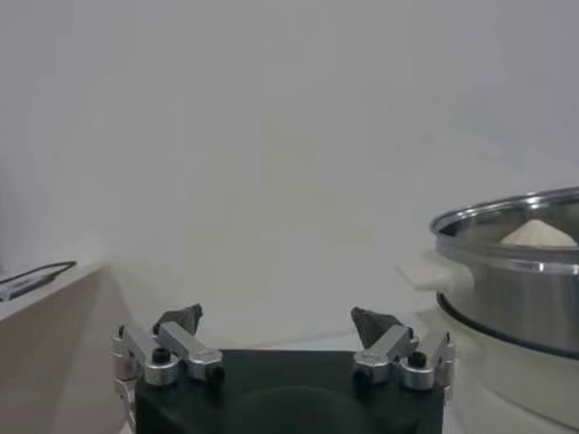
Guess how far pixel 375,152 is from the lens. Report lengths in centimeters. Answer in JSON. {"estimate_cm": 66.1}
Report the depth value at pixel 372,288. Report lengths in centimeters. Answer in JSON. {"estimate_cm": 68.3}
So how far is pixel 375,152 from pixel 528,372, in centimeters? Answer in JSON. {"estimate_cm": 43.5}
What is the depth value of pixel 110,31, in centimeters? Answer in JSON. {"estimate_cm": 65.3}
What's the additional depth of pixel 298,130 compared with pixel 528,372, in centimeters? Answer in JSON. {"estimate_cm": 37.5}
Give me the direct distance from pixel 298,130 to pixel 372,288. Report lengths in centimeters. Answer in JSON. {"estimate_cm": 29.9}
